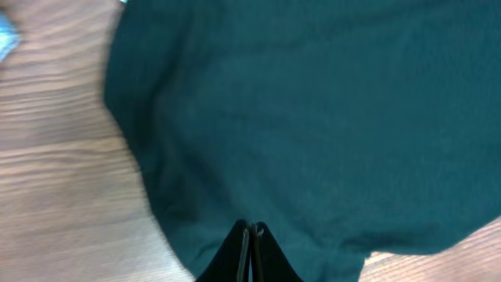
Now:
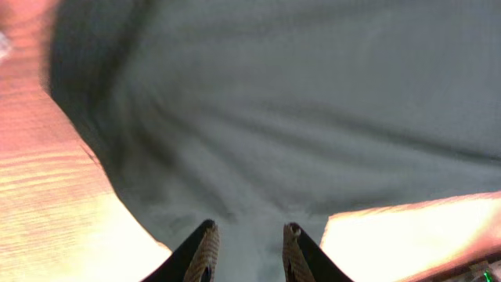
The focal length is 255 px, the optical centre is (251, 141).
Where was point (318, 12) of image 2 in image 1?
[316, 15]
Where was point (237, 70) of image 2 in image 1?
[236, 71]
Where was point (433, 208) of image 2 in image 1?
[477, 240]
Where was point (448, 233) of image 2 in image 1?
out of view
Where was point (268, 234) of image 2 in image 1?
hidden
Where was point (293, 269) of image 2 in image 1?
on the gripper
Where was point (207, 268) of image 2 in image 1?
on the gripper
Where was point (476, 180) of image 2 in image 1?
out of view
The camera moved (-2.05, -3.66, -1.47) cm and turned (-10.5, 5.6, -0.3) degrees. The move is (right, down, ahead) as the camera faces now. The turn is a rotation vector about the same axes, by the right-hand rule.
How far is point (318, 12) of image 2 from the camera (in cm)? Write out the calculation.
In image 1: (316, 15)
Lens distortion: small
Corrected for the turn = (316, 15) rotated by (10.5, -5.6, 0.3) degrees = (297, -46)
Parallax in y = -46 - 12 = -58 px
Pixels from centre = -46 - 141 = -187 px
Depth = (focal length * move down - pixels from centre * move ahead) / parallax = (255 * (-3.66) - (-187) * (-1.47)) / (-58) = (-933.3 - 274.89) / (-58) = -1208.19 / (-58) = 20.8 cm
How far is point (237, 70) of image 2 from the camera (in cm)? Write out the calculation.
In image 1: (236, 71)
Lens distortion: small
Corrected for the turn = (236, 71) rotated by (10.5, -5.6, 0.3) degrees = (209, 16)
Parallax in y = 16 - 70 = -54 px
Pixels from centre = 16 - 141 = -125 px
Depth = (focal length * move down - pixels from centre * move ahead) / parallax = (255 * (-3.66) - (-125) * (-1.47)) / (-54) = (-933.3 - 183.75) / (-54) = -1117.05 / (-54) = 20.7 cm
